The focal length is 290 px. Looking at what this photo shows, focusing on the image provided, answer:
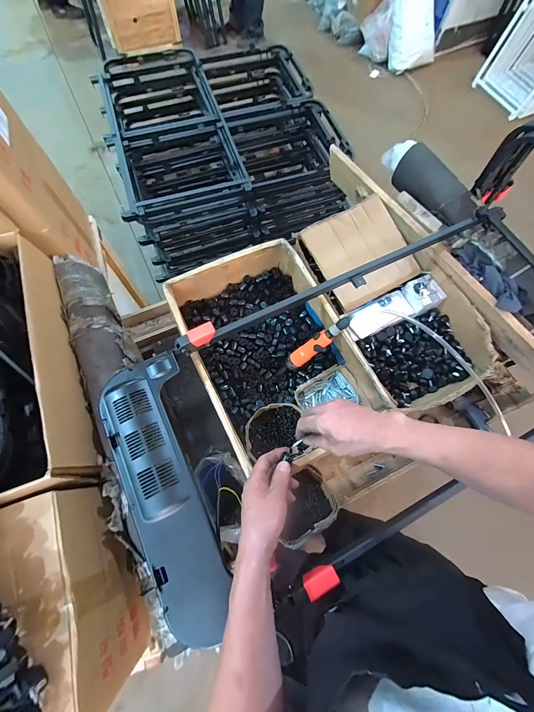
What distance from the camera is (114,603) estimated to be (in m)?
0.536

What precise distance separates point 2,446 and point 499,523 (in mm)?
859

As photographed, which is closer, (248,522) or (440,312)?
(248,522)

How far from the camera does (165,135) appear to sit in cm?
145.7

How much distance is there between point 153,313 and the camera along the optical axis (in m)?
0.951

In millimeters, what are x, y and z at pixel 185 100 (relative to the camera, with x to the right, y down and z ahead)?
(-484, -1519, 1744)

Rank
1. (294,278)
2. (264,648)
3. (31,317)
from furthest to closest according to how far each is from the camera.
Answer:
1. (294,278)
2. (31,317)
3. (264,648)

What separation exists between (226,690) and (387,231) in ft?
3.155

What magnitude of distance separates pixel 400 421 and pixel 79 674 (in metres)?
0.586

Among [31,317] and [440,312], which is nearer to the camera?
[31,317]

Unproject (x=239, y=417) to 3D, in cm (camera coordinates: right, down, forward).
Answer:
(-7.0, 15.7, 75.1)

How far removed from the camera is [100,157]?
6.859 feet

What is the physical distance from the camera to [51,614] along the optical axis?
1.457ft

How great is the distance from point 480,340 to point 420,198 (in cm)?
47.1

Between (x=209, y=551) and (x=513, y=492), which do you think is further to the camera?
(x=209, y=551)

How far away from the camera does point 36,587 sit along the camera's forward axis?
45.7cm

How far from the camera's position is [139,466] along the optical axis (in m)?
0.528

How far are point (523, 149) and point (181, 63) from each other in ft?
5.838

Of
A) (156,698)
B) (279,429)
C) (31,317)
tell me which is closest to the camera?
(31,317)

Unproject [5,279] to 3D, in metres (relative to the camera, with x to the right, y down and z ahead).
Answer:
(-0.544, -0.160, 0.610)

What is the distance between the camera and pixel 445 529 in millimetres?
581

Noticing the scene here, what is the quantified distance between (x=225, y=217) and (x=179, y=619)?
4.973ft

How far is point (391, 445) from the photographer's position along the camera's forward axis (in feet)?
1.381
